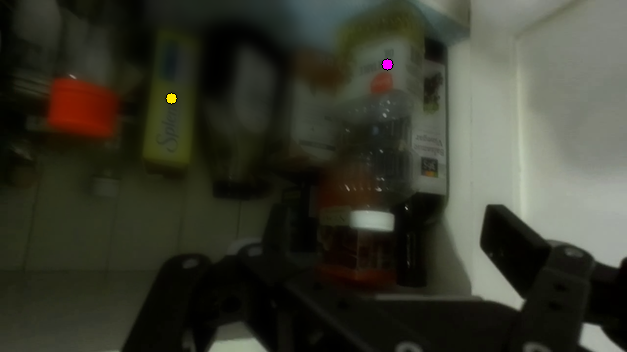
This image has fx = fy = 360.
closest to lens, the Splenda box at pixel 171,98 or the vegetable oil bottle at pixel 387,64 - the vegetable oil bottle
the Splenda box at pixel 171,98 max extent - 16 centimeters
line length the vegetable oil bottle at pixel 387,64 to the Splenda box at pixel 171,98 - 24 centimeters
